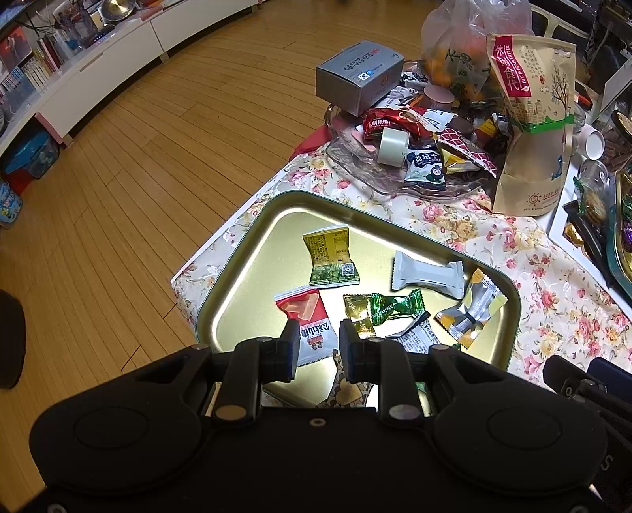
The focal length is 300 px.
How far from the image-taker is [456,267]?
0.284 m

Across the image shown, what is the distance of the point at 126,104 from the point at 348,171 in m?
1.342

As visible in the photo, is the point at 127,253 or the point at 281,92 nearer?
the point at 127,253

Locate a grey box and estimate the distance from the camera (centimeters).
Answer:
[357,75], 32.0 centimeters

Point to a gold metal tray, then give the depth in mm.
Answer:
(252,276), 310 mm

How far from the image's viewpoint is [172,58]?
1176mm

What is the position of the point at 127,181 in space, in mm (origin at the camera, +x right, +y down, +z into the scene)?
(-632, -249, 802)

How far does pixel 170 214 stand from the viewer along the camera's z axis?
0.725 meters

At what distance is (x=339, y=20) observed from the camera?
3.945 ft

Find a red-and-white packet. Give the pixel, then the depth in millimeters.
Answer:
[311, 320], 278 millimeters

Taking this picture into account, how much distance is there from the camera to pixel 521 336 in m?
0.261

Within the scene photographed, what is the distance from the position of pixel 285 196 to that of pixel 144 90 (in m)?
1.320

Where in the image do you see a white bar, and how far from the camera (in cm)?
[427, 274], 28.0 cm

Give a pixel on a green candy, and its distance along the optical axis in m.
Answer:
(395, 306), 0.273 m

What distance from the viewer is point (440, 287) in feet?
0.916

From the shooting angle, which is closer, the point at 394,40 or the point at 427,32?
the point at 427,32

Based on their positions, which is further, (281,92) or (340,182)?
(281,92)

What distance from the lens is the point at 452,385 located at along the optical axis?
6.6 cm

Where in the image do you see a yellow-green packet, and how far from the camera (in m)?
(331,257), 0.300 m

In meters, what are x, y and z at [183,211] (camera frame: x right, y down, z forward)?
(-0.362, -0.121, 0.725)

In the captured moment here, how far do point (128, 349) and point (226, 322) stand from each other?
0.489 meters

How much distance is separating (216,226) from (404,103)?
518 mm

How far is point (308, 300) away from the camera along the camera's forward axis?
28.7 centimetres
